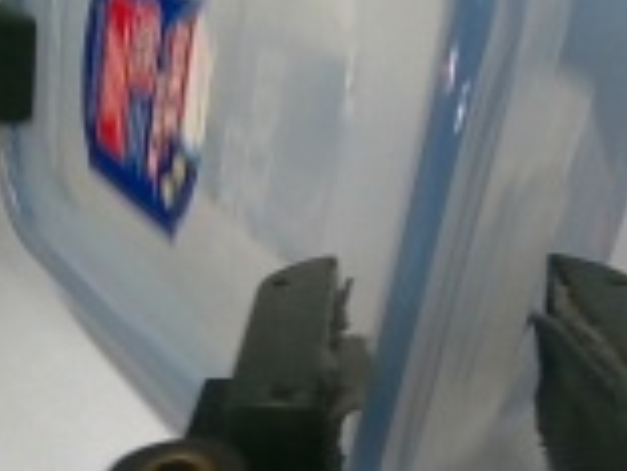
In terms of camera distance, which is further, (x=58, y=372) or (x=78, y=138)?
(x=58, y=372)

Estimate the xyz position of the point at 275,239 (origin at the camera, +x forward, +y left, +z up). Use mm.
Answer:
(117, 5, -1)

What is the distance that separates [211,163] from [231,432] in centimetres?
6.9

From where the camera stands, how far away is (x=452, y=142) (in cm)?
8.9

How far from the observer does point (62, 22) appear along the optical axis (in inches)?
6.76

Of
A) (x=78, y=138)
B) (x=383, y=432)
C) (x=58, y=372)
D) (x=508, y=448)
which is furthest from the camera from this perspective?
(x=58, y=372)

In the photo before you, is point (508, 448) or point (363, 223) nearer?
point (363, 223)

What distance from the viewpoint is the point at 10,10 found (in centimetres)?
17.1

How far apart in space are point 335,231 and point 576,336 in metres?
0.030

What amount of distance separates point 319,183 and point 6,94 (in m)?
0.097

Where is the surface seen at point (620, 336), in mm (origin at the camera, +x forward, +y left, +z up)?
(80, -29, -9)

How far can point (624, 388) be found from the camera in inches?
2.91

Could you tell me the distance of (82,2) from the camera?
166 mm

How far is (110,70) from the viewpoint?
0.163m

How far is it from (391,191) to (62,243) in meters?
0.110

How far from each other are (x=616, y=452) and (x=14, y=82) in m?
0.140

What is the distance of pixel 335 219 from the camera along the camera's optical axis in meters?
0.101

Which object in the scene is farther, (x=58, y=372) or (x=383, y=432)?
(x=58, y=372)

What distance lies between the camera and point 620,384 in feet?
0.245

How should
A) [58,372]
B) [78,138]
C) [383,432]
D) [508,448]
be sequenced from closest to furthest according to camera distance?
[383,432], [508,448], [78,138], [58,372]

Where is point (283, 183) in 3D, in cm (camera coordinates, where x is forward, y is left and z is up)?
(11.2, 0.4, 0.7)

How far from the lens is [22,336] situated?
0.224 m

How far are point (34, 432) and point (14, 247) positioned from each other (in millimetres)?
59
